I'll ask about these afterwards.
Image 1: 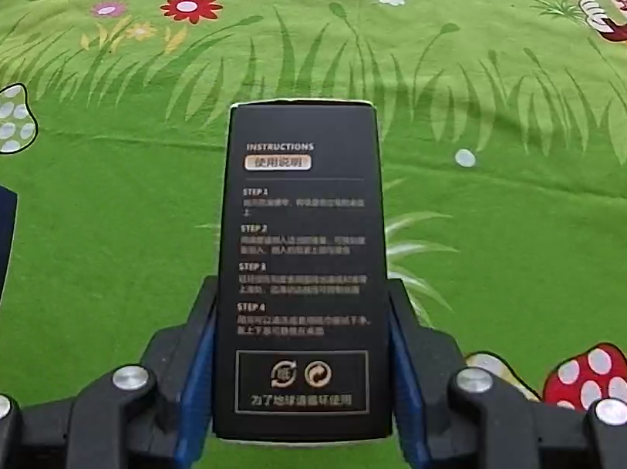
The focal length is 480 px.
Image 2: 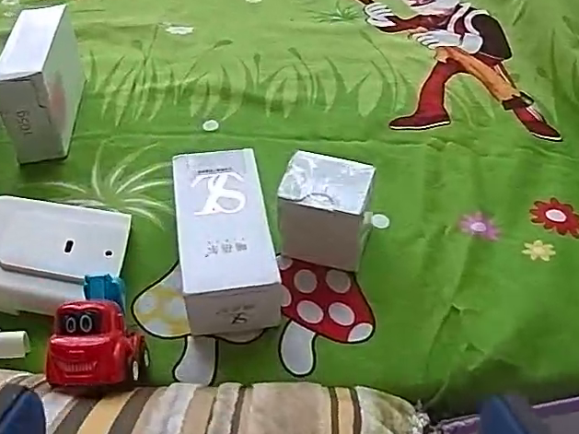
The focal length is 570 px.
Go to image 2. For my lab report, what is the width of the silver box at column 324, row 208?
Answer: Roughly 40 millimeters.
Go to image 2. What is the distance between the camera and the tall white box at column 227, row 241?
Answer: That's 249 millimeters.
